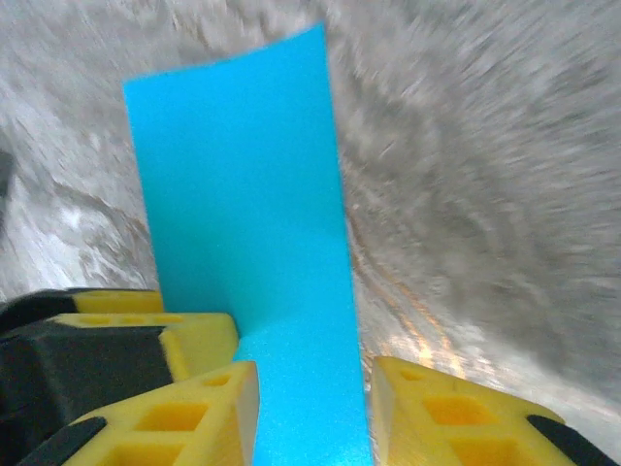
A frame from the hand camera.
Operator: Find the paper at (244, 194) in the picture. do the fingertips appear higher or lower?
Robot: lower
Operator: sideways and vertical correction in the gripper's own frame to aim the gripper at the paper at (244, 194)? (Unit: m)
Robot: 0.026 to the left, then 0.025 up
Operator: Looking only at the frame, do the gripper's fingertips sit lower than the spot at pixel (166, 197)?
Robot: yes
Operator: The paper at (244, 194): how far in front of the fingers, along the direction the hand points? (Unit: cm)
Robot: 6.5
